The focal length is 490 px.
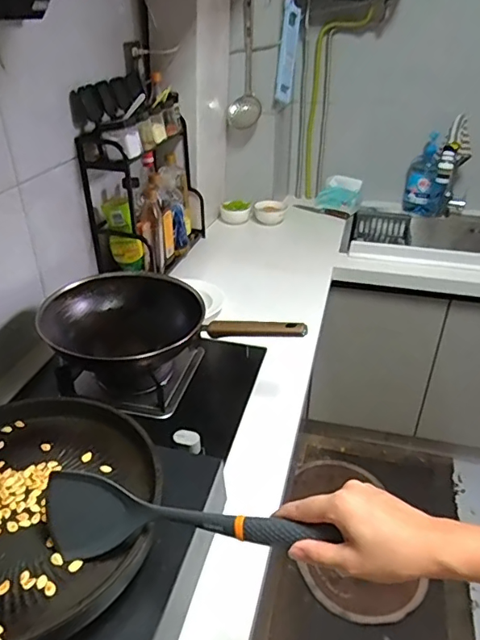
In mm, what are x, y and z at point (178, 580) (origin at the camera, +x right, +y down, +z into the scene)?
(-71, 304, 573)

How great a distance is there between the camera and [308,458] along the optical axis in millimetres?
1810

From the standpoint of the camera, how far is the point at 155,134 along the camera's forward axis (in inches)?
47.71

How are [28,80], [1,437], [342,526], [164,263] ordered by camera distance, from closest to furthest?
[342,526], [1,437], [28,80], [164,263]

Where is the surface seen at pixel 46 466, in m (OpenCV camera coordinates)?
(-0.249, 0.188, 0.634)

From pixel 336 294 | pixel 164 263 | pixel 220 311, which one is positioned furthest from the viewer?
pixel 336 294

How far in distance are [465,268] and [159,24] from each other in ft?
3.404

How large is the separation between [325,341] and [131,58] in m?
1.018

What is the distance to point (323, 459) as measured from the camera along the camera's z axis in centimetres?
180.3

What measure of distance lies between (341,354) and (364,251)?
0.395 metres

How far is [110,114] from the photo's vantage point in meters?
1.166

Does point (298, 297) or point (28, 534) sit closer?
point (28, 534)

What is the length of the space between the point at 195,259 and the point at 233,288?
167 mm

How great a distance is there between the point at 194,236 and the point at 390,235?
0.718 metres

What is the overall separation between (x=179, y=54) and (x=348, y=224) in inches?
28.92

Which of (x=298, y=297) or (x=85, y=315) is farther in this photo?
(x=298, y=297)

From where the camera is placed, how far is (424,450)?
1.756 m

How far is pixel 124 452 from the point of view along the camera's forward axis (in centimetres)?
66.3

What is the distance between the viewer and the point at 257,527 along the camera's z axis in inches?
17.50

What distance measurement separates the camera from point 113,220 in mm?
1198

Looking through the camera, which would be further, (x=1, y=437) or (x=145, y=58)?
(x=145, y=58)

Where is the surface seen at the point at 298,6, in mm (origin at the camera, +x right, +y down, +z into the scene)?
(168, -895, 1415)

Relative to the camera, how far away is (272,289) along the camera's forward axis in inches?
54.09
